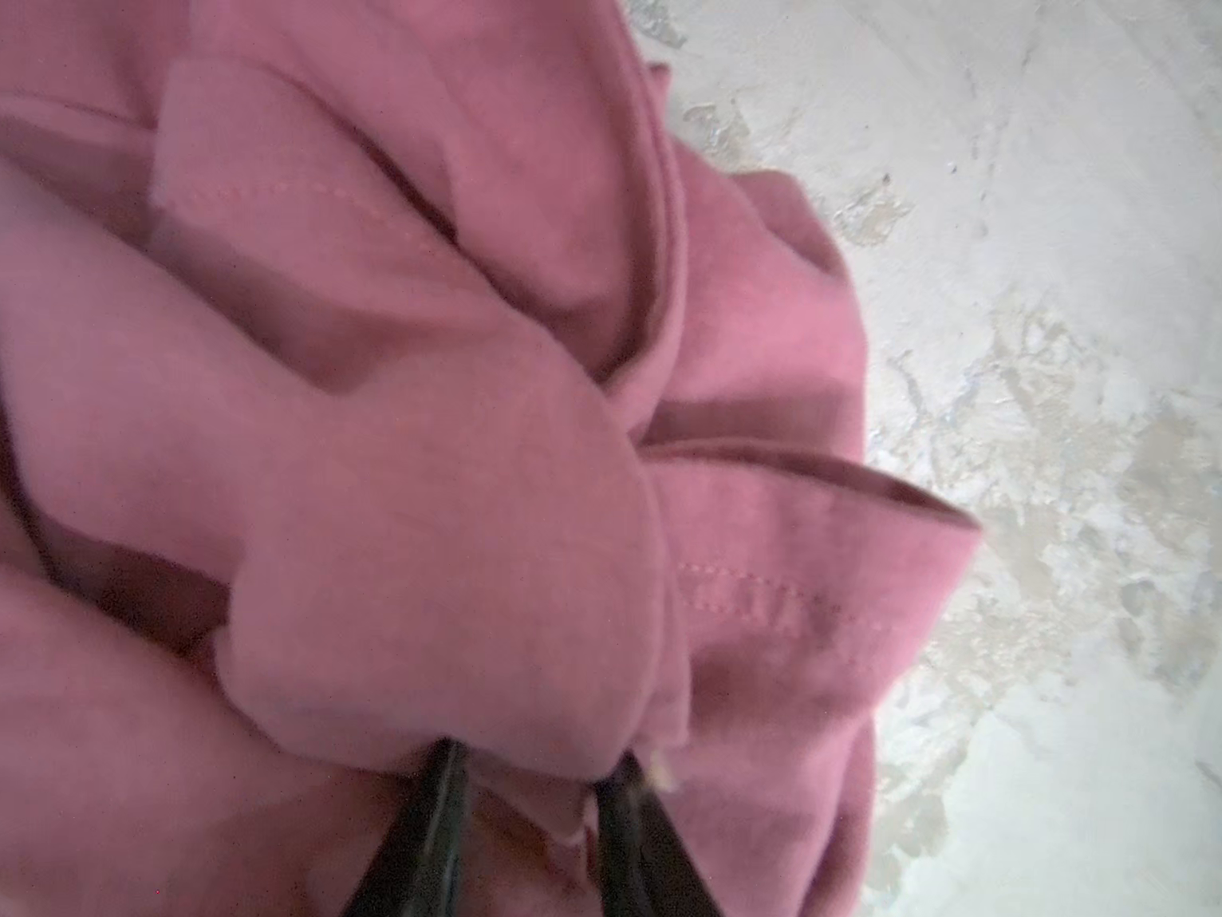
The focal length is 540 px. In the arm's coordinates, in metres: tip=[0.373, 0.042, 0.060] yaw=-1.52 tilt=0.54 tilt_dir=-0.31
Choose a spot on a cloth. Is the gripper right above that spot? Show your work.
Cloth: at (117, 484)
Going straight down, the gripper lands at: (491, 680)
Gap right in the image ≈ -0.060 m
Gap up in the image ≈ 0.047 m
Image right, in the arm's axes = (cos(yaw), sin(yaw)) = (cos(-1.52), sin(-1.52)) = (0.051, -0.999)
Image up, in the arm's axes = (-sin(yaw), cos(yaw)) = (0.999, 0.051)
Move = gap right × image right + gap up × image up = -0.060 × (0.051, -0.999) + 0.047 × (0.999, 0.051) = (0.044, 0.062) m
Target = tip + move = (0.373, 0.042) + (0.044, 0.062) = (0.417, 0.104) m
Length of the move = √(0.044² + 0.062²) = 0.076 m
Lined up (within 0.02 m)? 0.076 ≥ 0.02, so no
